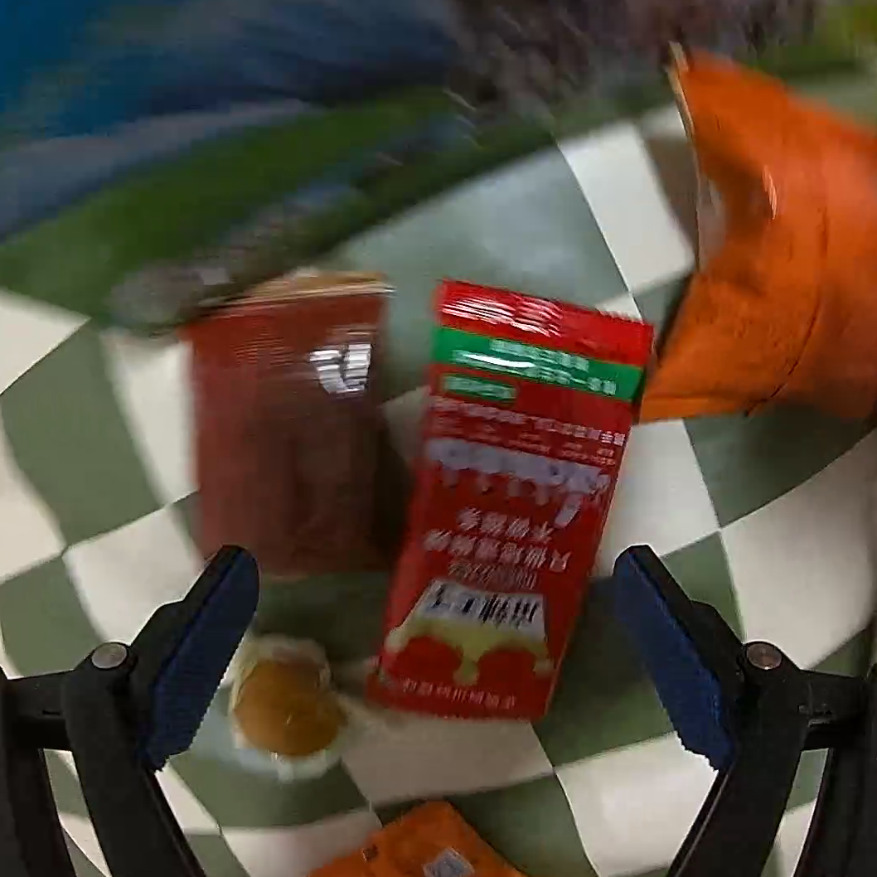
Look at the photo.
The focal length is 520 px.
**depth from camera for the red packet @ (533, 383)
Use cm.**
The estimated depth of the red packet @ (533, 383) from the camera is 16.2 centimeters.

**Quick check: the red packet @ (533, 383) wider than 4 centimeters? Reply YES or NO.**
YES

